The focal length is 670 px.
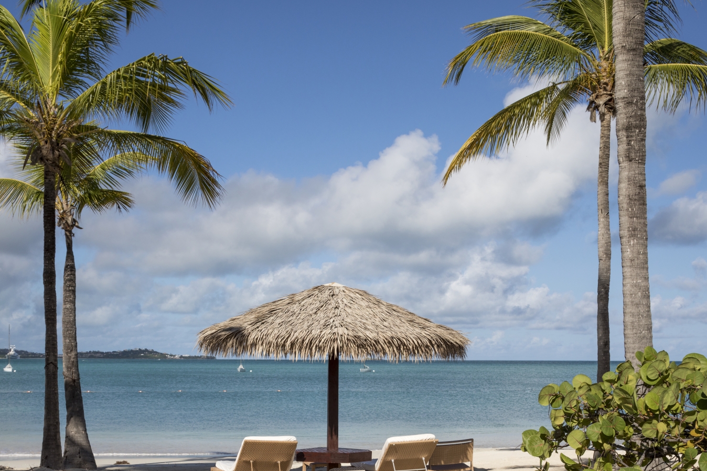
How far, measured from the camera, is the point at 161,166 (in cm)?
888

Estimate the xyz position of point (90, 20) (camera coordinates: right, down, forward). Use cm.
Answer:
(-316, -258, 810)

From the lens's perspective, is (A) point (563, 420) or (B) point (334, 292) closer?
(A) point (563, 420)

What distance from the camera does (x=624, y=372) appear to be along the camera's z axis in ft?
7.06

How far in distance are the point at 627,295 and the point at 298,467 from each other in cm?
751

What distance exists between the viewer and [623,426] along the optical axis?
199cm

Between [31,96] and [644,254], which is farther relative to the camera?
[31,96]

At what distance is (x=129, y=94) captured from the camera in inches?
314

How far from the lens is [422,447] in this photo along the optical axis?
7775mm

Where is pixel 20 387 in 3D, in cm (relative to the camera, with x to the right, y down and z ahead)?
(-2242, 1027, 4489)

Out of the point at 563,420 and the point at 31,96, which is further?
the point at 31,96

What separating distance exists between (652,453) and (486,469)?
25.9 feet

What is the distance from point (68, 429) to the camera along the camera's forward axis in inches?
359

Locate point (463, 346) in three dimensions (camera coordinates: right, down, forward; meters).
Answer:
(1.49, 1.50, 9.09)

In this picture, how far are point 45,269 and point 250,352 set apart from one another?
8.91ft

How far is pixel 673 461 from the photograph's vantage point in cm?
231

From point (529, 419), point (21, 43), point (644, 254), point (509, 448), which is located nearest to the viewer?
point (644, 254)

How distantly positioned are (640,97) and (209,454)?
515 inches

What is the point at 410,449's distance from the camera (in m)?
7.74

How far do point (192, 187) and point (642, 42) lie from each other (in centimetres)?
623

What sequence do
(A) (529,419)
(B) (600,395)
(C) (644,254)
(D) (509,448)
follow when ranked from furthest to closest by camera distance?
1. (A) (529,419)
2. (D) (509,448)
3. (C) (644,254)
4. (B) (600,395)

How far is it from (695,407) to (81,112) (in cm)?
760

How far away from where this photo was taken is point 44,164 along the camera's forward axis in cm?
816
